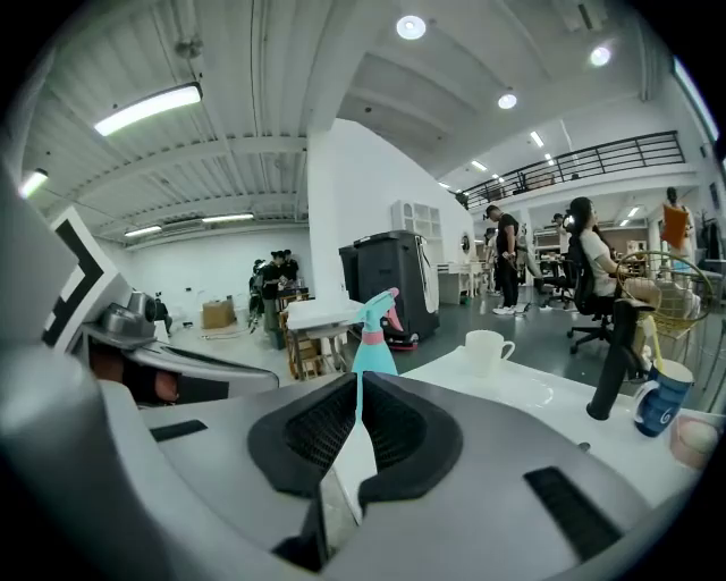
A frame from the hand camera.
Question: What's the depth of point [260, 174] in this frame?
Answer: Approximately 2.354 m

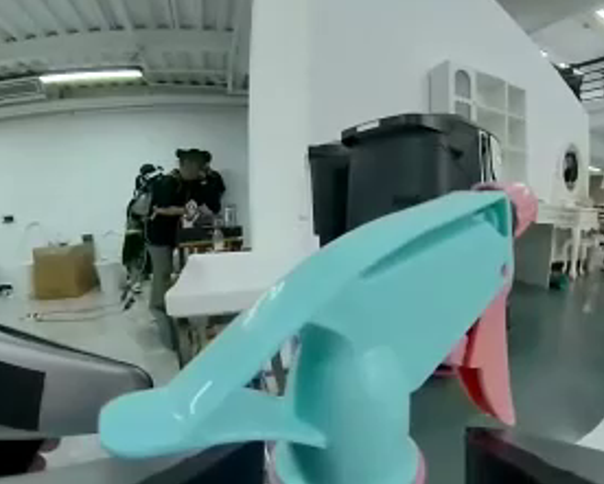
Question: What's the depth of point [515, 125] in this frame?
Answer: Approximately 2.485 m

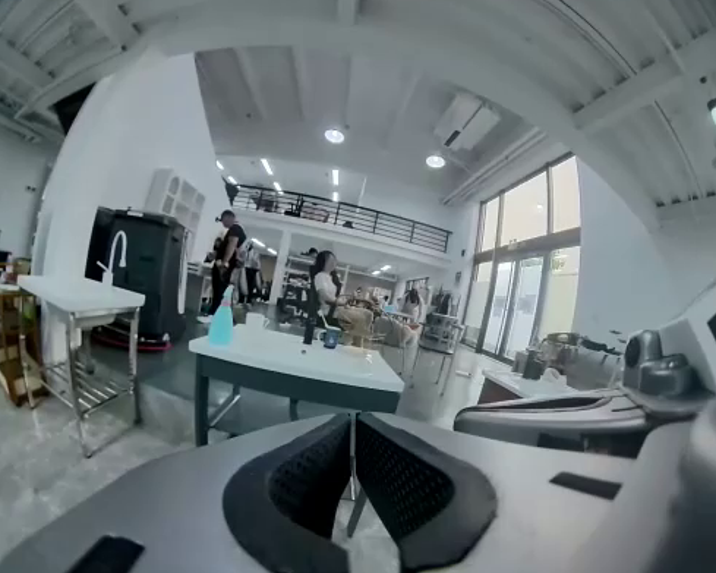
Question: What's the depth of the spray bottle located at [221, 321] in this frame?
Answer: Approximately 0.649 m

